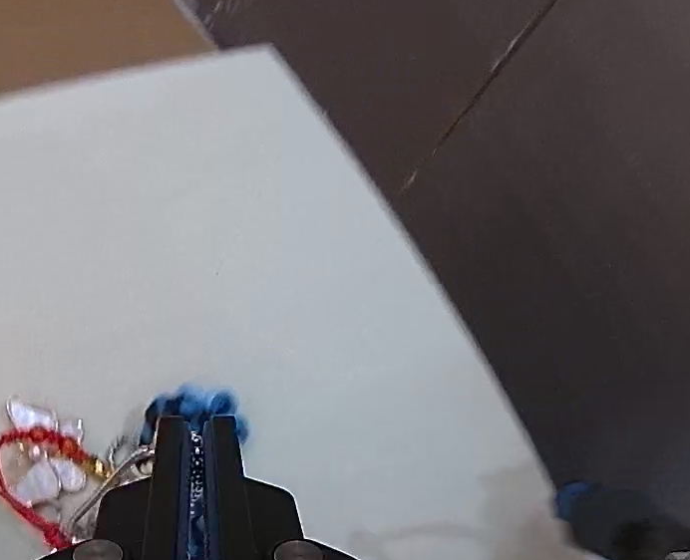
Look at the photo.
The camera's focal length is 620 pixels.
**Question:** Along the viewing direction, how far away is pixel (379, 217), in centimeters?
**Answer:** About 31.9 cm

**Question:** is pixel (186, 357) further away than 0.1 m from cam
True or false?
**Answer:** True

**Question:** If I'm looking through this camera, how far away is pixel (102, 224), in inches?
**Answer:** About 9.8 in

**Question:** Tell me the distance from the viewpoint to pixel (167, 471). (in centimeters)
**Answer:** About 9.7 cm

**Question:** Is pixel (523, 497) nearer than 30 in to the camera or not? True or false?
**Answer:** True

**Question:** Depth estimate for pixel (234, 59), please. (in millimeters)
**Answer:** About 333 mm

